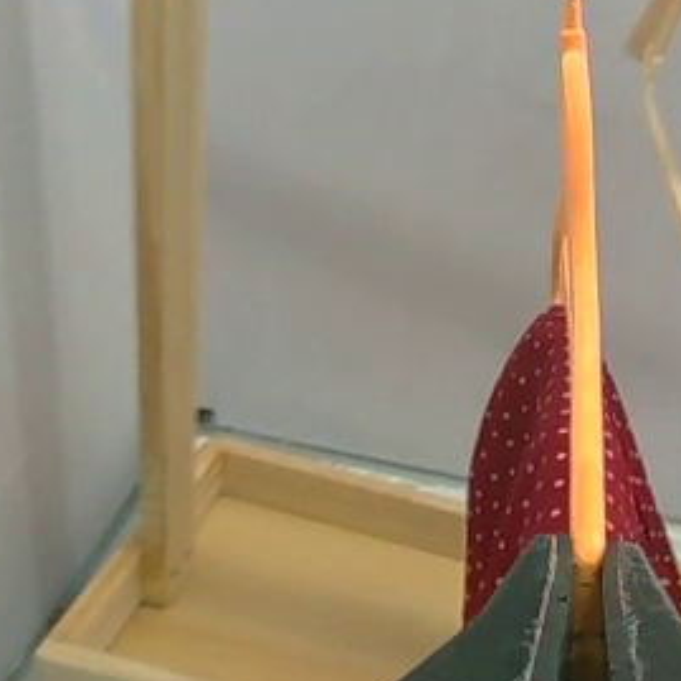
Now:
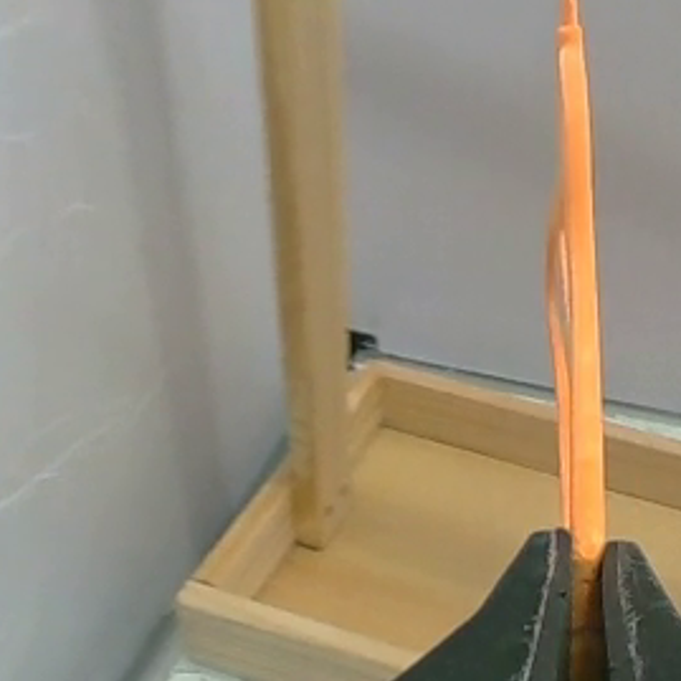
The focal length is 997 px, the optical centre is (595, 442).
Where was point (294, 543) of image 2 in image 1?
[141, 602]
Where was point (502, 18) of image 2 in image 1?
[337, 146]
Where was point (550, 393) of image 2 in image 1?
[371, 459]
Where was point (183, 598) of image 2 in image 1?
[41, 653]
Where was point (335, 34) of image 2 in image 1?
[198, 178]
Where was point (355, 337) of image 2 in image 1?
[200, 414]
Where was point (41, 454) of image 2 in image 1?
out of view
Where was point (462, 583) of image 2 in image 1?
[295, 635]
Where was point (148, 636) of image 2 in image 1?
out of view
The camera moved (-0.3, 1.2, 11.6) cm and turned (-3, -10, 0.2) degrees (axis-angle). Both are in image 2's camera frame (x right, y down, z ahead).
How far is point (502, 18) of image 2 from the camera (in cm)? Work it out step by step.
Match in image 1: (337, 146)
Lens distortion: small
Corrected for the turn = (337, 146) rotated by (3, 10, -0.2) degrees = (513, 98)
Shift in y = 98 - 18 = 80 px
Pixels from centre = 98 - 442 = -344 px
Depth = (focal length * move down - pixels from centre * move ahead) / shift = (997 * 1.2 - (-344) * 11.6) / 80 = (1196.4 - (-3990.4)) / 80 = 5186.8 / 80 = 64.8 cm
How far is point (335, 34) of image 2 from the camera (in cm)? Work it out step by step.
Match in image 1: (198, 178)
Lens distortion: small
Corrected for the turn = (198, 178) rotated by (3, 10, -0.2) degrees = (383, 138)
Shift in y = 138 - 34 = 104 px
Pixels from centre = 138 - 442 = -304 px
Depth = (focal length * move down - pixels from centre * move ahead) / shift = (997 * 1.2 - (-304) * 11.6) / 104 = (1196.4 - (-3526.4)) / 104 = 4722.8 / 104 = 45.4 cm
